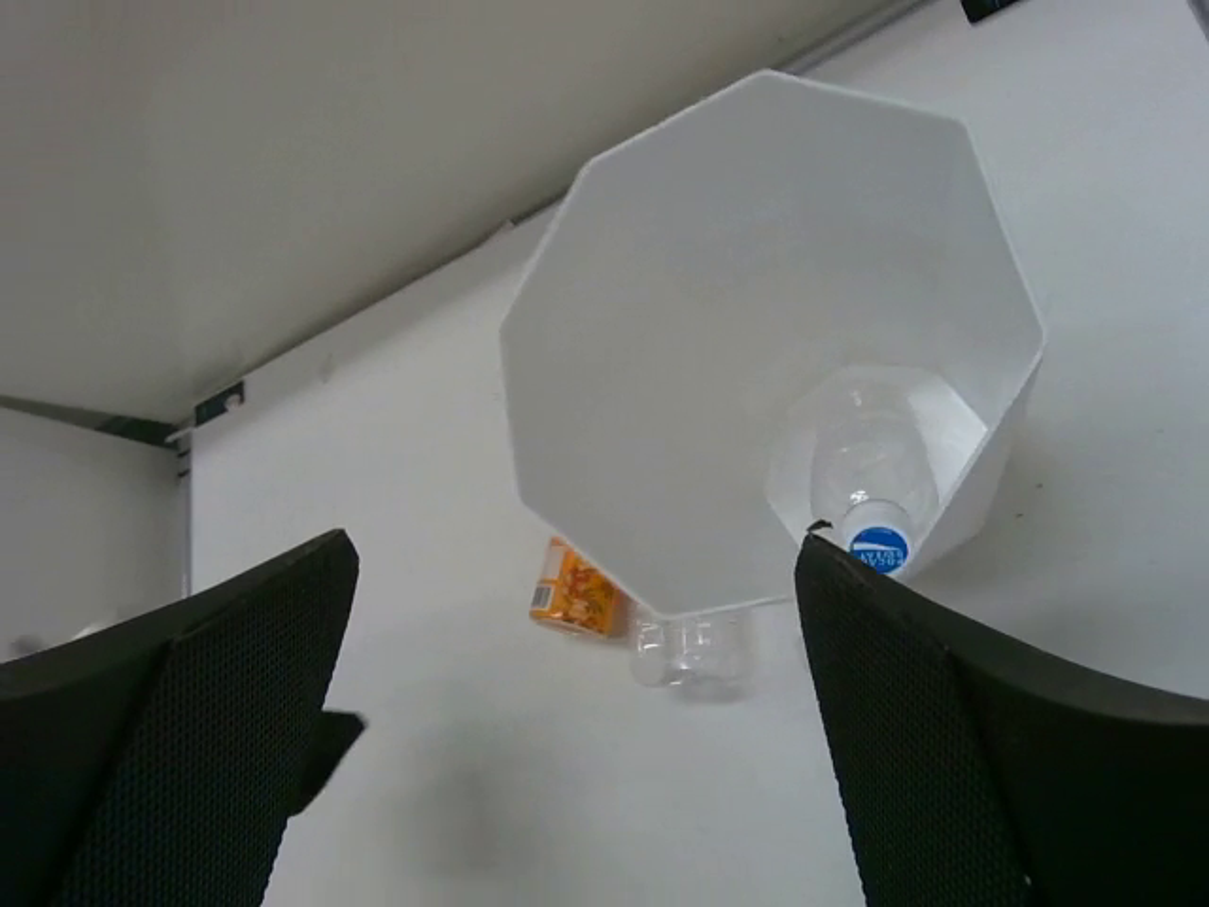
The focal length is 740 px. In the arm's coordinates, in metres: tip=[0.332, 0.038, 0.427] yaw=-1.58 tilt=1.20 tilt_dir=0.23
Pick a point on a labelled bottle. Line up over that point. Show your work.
Labelled bottle: pixel (871, 473)
Where the gripper would land: (921, 622)
Offset right in the picture ≈ -0.022 m
Offset up in the picture ≈ 0.104 m
Picture right, in the arm's axes = (cos(yaw), sin(yaw)) = (cos(-1.58), sin(-1.58)) = (-0.009, -1.000)
Picture up, in the arm's axes = (-sin(yaw), cos(yaw)) = (1.000, -0.009)
Move = offset right · picture right + offset up · picture up = -0.022 · (-0.009, -1.000) + 0.104 · (1.000, -0.009) = (0.104, 0.021) m
New position = tip + move = (0.332, 0.038) + (0.104, 0.021) = (0.436, 0.059) m
Distance to move = √(0.104² + 0.021²) = 0.106 m
Lined up before moving (within 0.02 m)? 0.106 ≥ 0.02, so no
